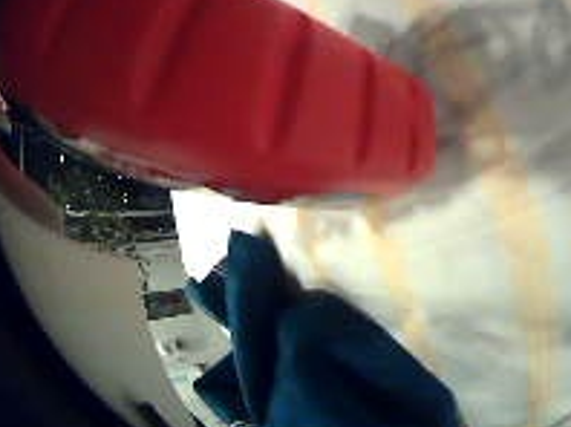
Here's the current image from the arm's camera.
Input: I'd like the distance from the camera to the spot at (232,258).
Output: About 7.7 in
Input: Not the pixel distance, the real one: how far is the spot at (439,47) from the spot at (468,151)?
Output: About 1.8 in
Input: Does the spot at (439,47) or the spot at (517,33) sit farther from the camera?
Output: The spot at (439,47)
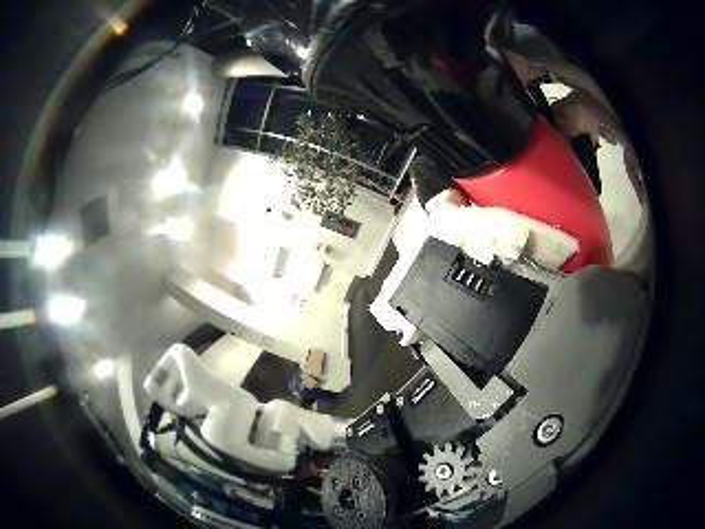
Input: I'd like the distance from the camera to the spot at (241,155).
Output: About 105.3 in
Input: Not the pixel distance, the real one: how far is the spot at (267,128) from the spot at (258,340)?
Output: About 173.1 in
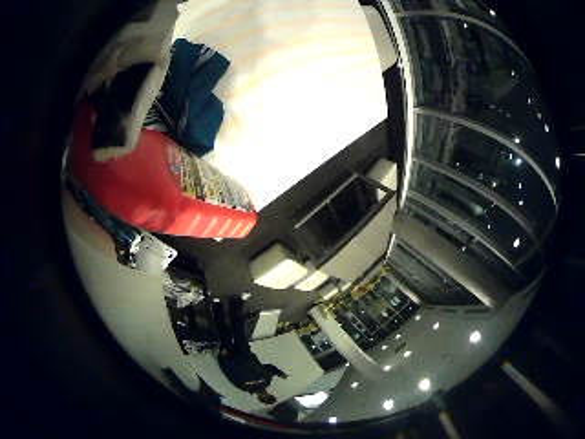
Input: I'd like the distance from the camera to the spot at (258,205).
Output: About 17.6 in
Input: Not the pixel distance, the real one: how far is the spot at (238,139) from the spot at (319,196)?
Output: About 49.4 in
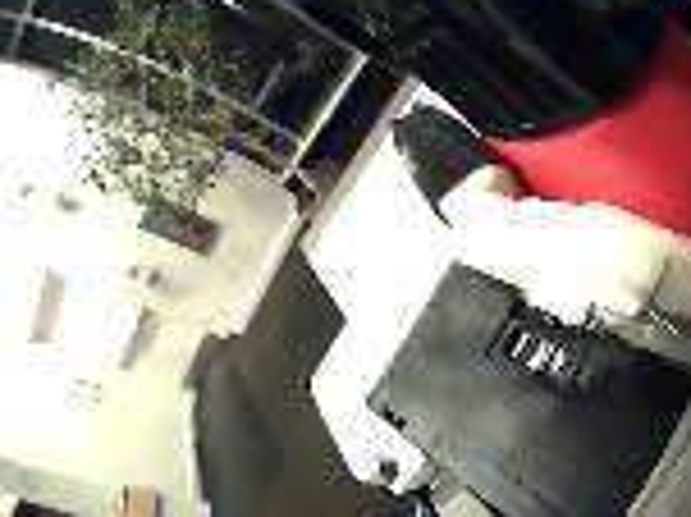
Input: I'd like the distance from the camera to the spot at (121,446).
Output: About 97.8 in
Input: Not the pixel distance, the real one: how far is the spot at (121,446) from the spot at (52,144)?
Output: About 112.7 in
